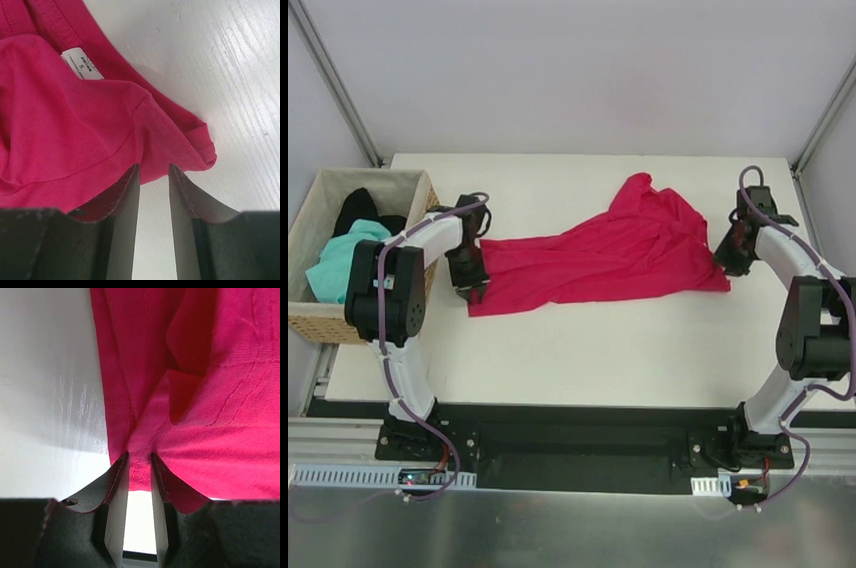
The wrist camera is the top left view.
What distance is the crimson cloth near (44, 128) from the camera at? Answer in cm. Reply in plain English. 19.1 cm, roughly.
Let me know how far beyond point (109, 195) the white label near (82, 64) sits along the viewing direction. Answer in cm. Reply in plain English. 6.0 cm more distance.
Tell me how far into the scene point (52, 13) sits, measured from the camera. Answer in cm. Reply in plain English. It's 16.2 cm away.
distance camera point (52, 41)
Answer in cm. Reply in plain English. Maybe 17.1 cm.
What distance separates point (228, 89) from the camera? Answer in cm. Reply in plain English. Roughly 16.4 cm from the viewpoint.
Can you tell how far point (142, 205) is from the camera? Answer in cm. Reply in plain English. 22.8 cm or so.
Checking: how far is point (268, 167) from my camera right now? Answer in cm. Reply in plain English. Looks like 18.3 cm.
